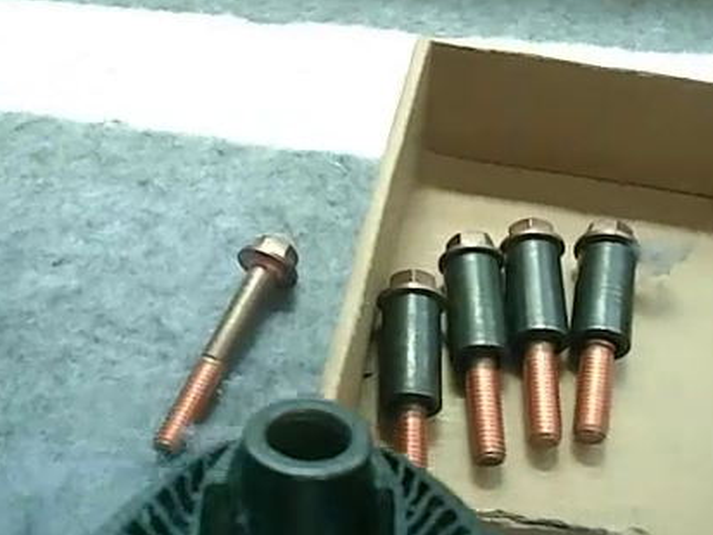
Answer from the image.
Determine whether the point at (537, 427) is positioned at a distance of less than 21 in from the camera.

yes

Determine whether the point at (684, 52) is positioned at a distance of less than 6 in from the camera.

no

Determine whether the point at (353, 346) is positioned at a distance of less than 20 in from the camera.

yes

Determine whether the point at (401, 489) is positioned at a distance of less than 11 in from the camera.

yes

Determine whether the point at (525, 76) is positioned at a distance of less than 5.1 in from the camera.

no

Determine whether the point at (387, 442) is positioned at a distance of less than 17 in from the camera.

yes

